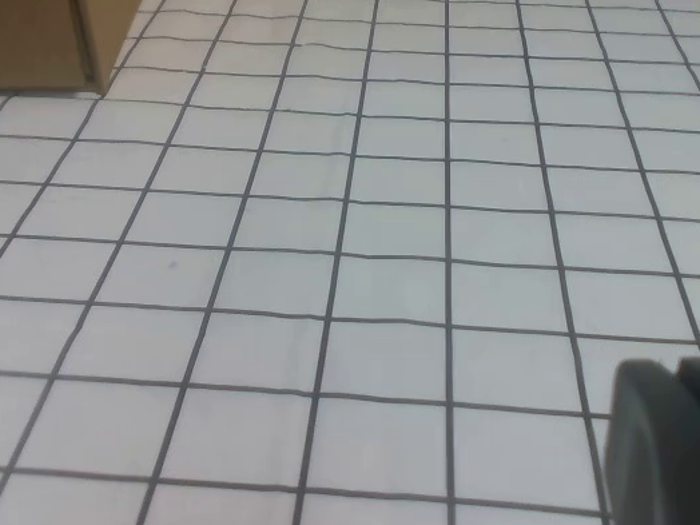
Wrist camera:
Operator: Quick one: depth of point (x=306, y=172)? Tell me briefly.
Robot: The camera is 399 millimetres from point (x=306, y=172).
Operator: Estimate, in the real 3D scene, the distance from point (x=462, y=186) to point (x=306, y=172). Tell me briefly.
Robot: Around 77 millimetres, point to point.
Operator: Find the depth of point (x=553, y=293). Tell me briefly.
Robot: Its depth is about 333 millimetres.
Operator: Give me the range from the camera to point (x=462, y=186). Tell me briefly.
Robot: 390 millimetres or so.
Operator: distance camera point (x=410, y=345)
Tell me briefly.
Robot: Around 310 millimetres.
